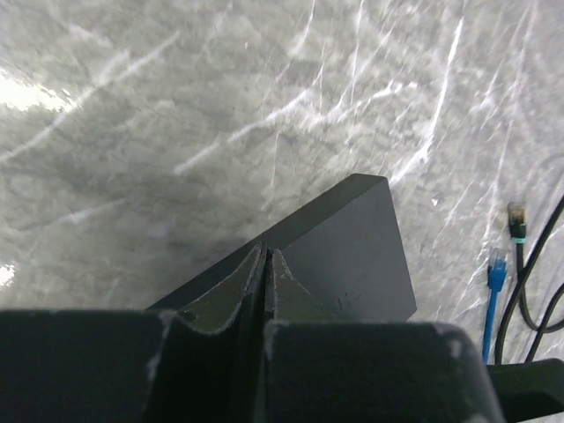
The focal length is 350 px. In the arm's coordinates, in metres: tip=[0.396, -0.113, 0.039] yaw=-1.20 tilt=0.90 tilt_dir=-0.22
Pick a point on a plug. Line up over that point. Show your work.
Plug: pixel (515, 209)
Where the gripper would land: (236, 240)
Error right in the image ≈ 0.293 m
Error up in the image ≈ -0.006 m, ignoring height (the point only appears above the landing spot because of the viewpoint)
Image right, in the arm's axes = (cos(yaw), sin(yaw)) = (cos(-1.20), sin(-1.20)) = (0.362, -0.932)
Image up, in the arm's axes = (-sin(yaw), cos(yaw)) = (0.932, 0.362)
Move = error right × image right + error up × image up = 0.293 × (0.362, -0.932) + (-0.006) × (0.932, 0.362) = (0.100, -0.275) m
Target = tip + move = (0.396, -0.113) + (0.100, -0.275) = (0.496, -0.388) m
Length of the move = √(0.100² + (-0.275)²) = 0.293 m
Already lined up (within 0.02 m)? 0.293 ≥ 0.02, so no
